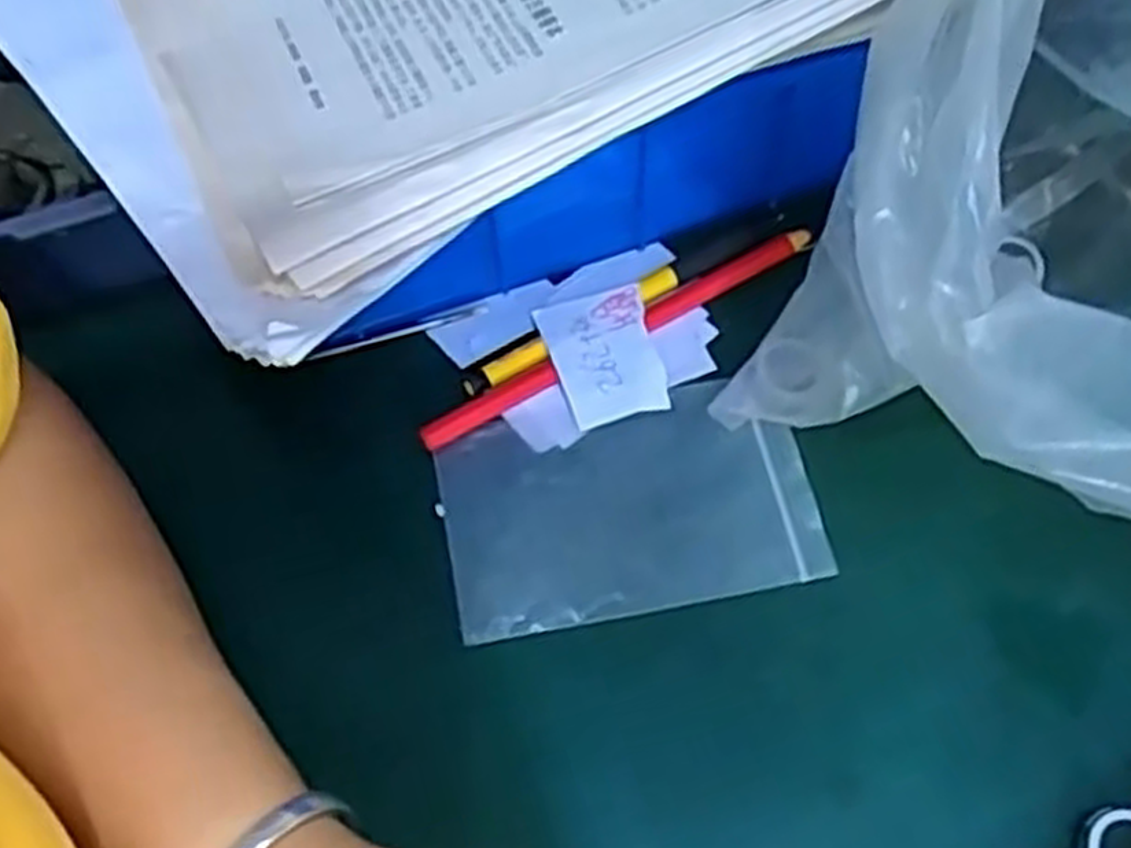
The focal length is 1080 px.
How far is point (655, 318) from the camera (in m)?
0.393
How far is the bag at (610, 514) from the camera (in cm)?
37.1
